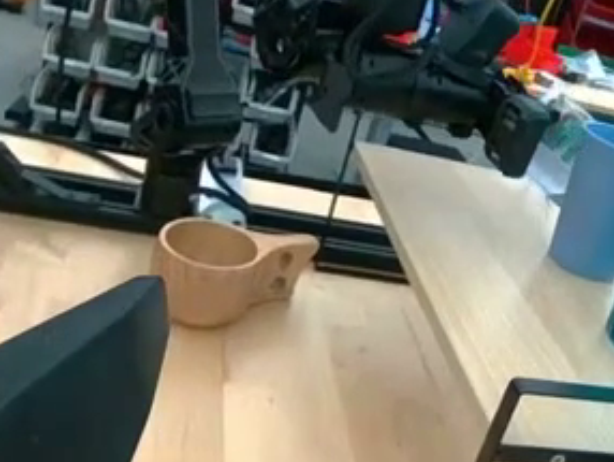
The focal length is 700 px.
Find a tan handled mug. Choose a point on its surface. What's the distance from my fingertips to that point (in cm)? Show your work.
Where the fingertips would meet: pixel (417, 302), depth ≈ 10.9 cm
Tan handled mug: pixel (226, 267), depth ≈ 56.0 cm
Ahead = object depth - fingertip depth = 56.0 - 10.9 = 45.1 cm
Right of the fingertips ≈ -11.0 cm
Down from the fingertips ≈ 4.8 cm
Total distance = √(ahead² + right² + down²) = √(45.1² + (-11.0)² + 4.8²) = 46.7 cm
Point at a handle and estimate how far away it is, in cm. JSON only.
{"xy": [288, 252], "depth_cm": 63.1}
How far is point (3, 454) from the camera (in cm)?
6.6
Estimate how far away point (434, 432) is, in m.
0.546
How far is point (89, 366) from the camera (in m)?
0.081
